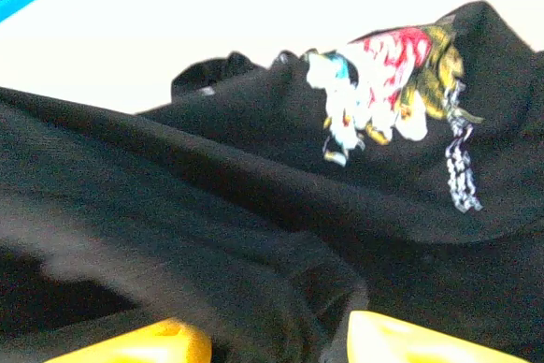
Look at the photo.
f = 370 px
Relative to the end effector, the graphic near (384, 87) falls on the right.
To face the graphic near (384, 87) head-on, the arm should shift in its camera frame up.
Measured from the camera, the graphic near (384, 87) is 10.6 inches away.
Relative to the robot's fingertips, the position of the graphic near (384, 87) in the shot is higher.
